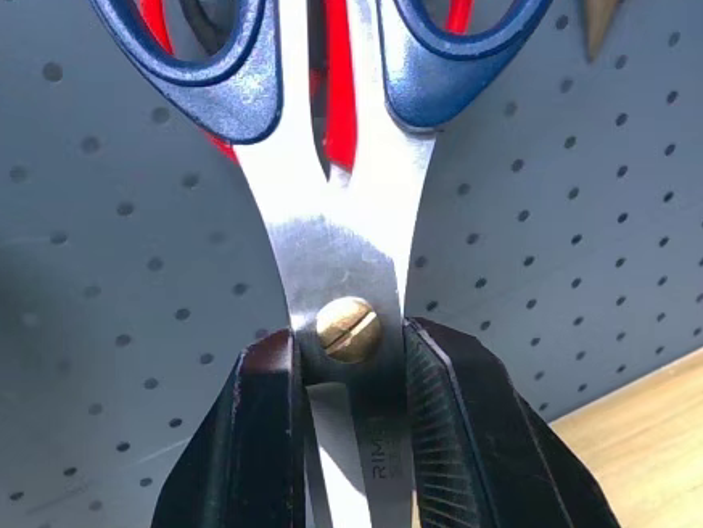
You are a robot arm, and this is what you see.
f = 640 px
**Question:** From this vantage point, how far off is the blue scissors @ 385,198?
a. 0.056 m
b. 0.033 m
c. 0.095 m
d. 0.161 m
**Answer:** c. 0.095 m

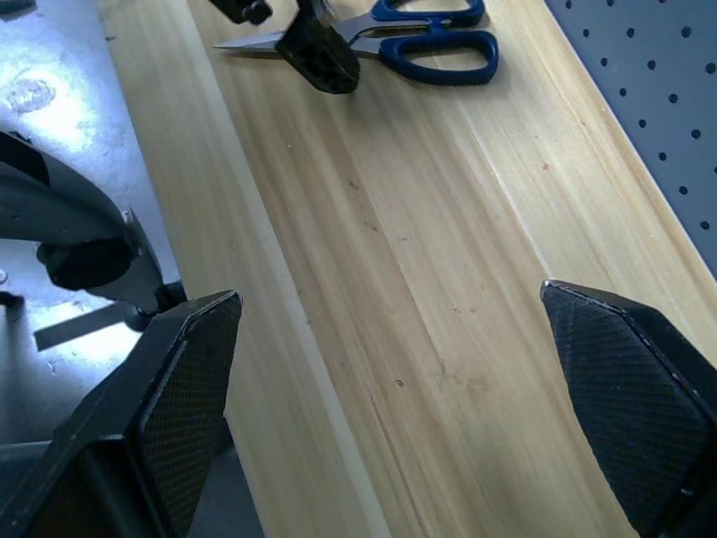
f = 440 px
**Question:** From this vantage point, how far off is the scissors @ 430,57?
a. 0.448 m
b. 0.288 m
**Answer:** b. 0.288 m

